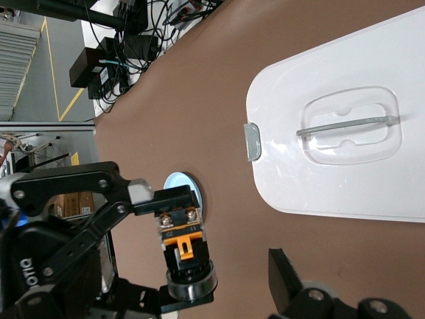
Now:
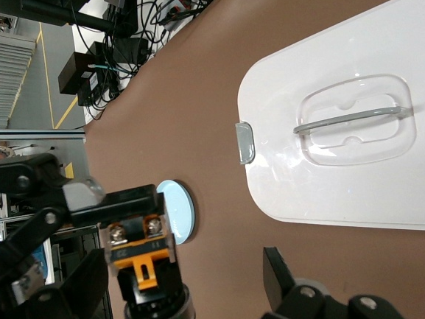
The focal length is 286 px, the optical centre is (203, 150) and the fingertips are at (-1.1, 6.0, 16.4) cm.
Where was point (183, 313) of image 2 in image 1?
[209, 278]
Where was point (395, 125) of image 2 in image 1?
[385, 131]
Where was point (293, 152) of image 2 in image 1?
[295, 151]
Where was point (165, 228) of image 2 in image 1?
[199, 217]
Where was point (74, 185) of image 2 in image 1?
[136, 186]
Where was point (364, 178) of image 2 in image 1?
[357, 176]
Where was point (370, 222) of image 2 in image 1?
[362, 214]
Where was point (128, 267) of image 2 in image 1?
[173, 244]
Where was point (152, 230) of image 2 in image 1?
[190, 218]
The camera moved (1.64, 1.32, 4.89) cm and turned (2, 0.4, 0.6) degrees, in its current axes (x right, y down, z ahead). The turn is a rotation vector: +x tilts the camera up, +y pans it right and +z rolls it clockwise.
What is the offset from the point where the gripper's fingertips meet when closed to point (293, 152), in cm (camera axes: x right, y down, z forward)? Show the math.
In image 1: (295, 151)
Lens distortion: small
Without the rotation = (295, 151) rotated by (-2, -0.4, -0.6) degrees = (293, 160)
Parallax in y = 160 - 152 = 8 px, too small to triangulate
Depth ≈ 38.5 cm
Right of the camera = (x - centre x) * depth / focal length = (293 - 203) * 38.5 / 286 = 12.1 cm
Down from the camera = (y - centre y) * depth / focal length = (152 - 150) * 38.5 / 286 = 0.3 cm
From the fingertips = (right, down, depth) - fingertips = (12.1, 0.3, 38.5) - (-1.1, 6.0, 16.4) = (13.2, -5.7, 22.1) cm
Between the fingers? no
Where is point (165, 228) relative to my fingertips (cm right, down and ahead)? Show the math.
In image 1: (199, 217)
Lens distortion: small
Without the rotation = (199, 217) rotated by (-2, -0.4, -0.6) degrees = (198, 228)
Parallax in x = 198 - 165 = 33 px
Pixels from centre = 198 - 203 = -5 px
Depth = (focal length * move right - pixels from centre * move ahead) / parallax = (286 * 1.64 - (-5) * 4.89) / 33 = (469.04 - (-24.45)) / 33 = 493.49 / 33 = 15.0 cm
Right of the camera = (x - centre x) * depth / focal length = (165 - 203) * 15.0 / 286 = -2.0 cm
Down from the camera = (y - centre y) * depth / focal length = (228 - 150) * 15.0 / 286 = 4.1 cm
From the fingertips = (right, down, depth) - fingertips = (-2.0, 4.1, 15.0) - (-1.1, 6.0, 16.4) = (-0.9, -1.9, -1.4) cm
Between the fingers? no
